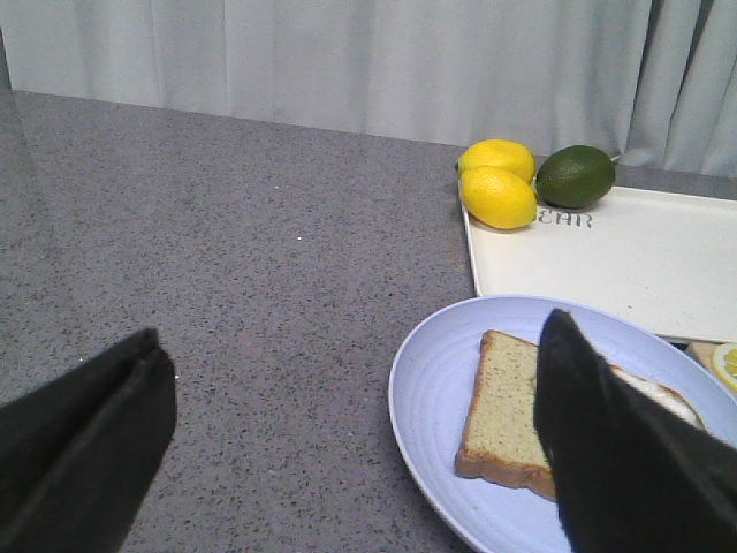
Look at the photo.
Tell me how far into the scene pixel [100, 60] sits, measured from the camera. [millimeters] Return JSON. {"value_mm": 741}
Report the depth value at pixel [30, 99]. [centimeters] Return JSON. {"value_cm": 74.4}
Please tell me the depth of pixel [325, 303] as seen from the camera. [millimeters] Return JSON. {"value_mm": 452}
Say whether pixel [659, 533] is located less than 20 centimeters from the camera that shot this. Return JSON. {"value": true}
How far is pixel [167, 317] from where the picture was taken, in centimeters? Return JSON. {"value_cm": 42.1}
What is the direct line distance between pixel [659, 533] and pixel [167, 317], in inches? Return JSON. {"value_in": 15.6}
